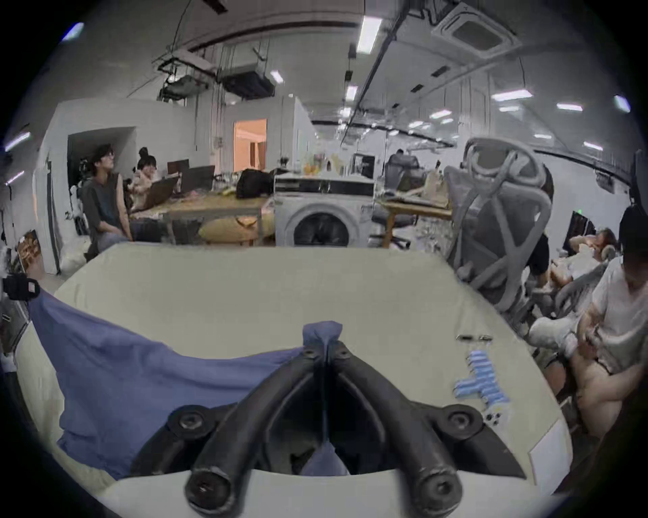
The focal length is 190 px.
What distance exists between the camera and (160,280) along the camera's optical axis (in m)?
0.539

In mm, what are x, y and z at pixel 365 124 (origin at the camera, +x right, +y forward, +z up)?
(1651, 6369, 5423)

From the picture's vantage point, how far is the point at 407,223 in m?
1.853

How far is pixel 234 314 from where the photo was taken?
45.4cm

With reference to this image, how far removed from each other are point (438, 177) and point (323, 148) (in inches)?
277.45

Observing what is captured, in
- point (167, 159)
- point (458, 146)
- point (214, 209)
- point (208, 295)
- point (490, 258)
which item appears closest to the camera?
point (208, 295)

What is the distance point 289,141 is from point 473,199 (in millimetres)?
5772

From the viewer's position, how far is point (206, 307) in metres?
0.464

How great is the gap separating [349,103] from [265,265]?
8116mm

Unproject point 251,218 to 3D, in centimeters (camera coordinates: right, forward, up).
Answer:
(-60.8, 153.0, 34.3)

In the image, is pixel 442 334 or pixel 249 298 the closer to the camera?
pixel 442 334

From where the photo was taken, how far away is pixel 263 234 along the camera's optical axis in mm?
1223

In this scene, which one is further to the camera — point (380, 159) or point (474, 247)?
point (380, 159)

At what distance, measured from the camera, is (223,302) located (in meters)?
0.488

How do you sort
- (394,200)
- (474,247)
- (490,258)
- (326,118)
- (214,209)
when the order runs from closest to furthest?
1. (490,258)
2. (474,247)
3. (214,209)
4. (394,200)
5. (326,118)

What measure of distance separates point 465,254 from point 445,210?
1.479 ft

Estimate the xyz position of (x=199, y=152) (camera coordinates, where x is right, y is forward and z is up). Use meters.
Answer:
(-3.682, 4.326, 3.146)

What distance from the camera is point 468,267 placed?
68.2cm

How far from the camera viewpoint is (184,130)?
3.710 m

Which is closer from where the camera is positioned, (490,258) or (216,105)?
(490,258)

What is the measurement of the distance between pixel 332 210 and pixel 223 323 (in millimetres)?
855

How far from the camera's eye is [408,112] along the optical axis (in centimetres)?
596.5

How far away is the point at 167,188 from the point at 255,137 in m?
5.317
